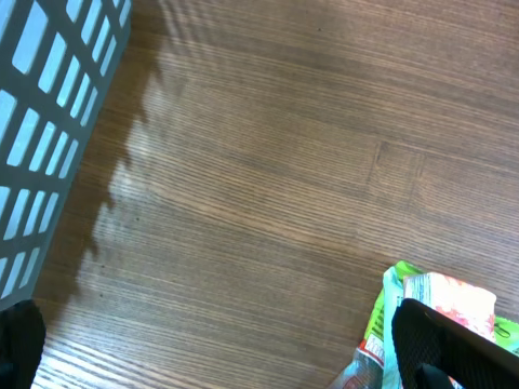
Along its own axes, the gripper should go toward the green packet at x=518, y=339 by 8.5in to the right and 5.2in down.
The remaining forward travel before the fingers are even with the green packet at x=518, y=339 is 4.3in.
